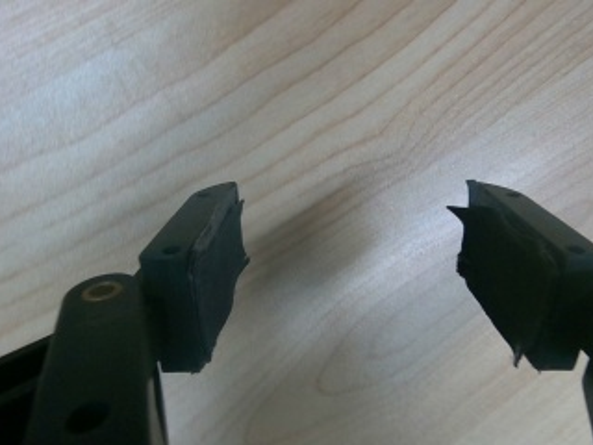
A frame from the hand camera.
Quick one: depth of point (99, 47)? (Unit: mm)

129

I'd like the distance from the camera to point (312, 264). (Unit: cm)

13.7

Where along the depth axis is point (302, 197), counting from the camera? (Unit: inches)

5.4

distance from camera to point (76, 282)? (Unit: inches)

5.1

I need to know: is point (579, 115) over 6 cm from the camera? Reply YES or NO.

YES.

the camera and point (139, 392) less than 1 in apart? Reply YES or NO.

NO.

